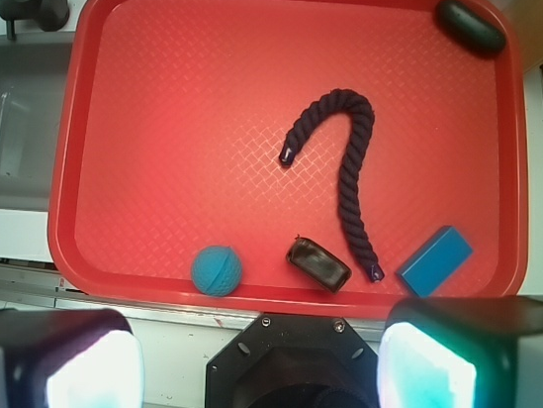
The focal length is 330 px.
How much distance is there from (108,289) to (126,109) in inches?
6.52

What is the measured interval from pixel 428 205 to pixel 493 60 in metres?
0.158

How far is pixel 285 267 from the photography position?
283 millimetres

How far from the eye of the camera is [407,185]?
0.949ft

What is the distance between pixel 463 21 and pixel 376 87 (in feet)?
0.336

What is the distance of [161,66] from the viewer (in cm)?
30.3

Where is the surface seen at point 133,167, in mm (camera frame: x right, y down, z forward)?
(-127, -33, 292)

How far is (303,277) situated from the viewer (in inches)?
11.11

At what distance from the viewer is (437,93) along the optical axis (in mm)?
300

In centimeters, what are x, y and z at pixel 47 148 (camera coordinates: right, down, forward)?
(-21.5, -5.5, 29.5)

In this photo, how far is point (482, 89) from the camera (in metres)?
0.302

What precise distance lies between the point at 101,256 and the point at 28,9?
25.1 cm

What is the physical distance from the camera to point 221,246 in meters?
0.285

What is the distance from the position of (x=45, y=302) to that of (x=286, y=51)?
324mm

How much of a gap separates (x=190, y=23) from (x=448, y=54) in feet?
0.811

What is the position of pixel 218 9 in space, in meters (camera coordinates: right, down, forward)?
(-0.051, -0.189, 0.311)

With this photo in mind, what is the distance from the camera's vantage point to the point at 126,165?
0.292 meters

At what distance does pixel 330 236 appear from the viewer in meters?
0.286
